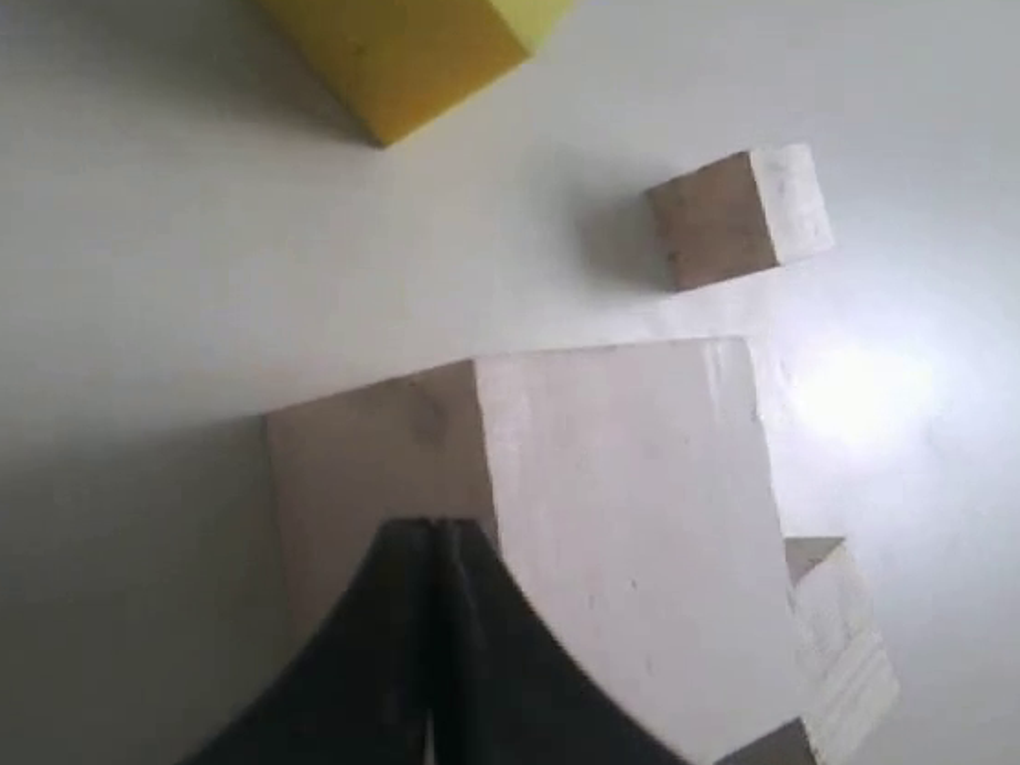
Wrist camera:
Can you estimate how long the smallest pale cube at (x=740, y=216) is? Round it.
2 inches
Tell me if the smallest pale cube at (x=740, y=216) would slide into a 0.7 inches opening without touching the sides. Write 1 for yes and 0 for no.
0
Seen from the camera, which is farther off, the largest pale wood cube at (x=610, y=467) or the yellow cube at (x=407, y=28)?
the yellow cube
